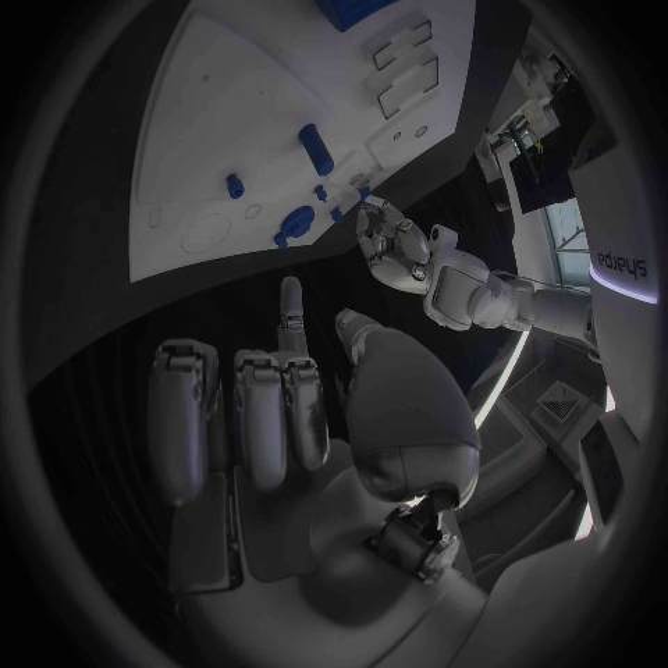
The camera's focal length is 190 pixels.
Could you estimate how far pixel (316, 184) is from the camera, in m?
About 0.235 meters.
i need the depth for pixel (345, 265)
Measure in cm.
About 97.2 centimeters.
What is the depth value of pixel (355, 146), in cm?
About 19.5 centimeters.
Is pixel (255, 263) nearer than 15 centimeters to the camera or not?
Nope.
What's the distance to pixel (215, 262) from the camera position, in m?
About 0.250 meters.
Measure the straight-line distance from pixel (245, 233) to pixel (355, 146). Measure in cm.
About 17.8 centimeters.
